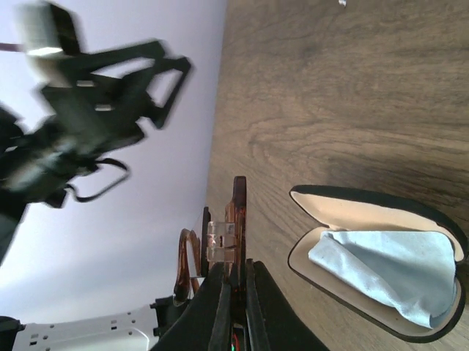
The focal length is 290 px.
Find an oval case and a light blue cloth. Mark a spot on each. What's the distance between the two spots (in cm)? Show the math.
Oval case: pixel (342, 208), depth ≈ 24.8 cm
Light blue cloth: pixel (404, 270), depth ≈ 21.3 cm
Offset in the image plane ≈ 5.4 cm
Depth offset = 24.8 − 21.3 = 3.5 cm
Distance = √(offset in the image plane² + depth offset²) = √(5.4² + 3.5²) = 6.4 cm
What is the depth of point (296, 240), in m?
0.369
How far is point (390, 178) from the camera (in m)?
0.244
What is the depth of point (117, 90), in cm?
22.6
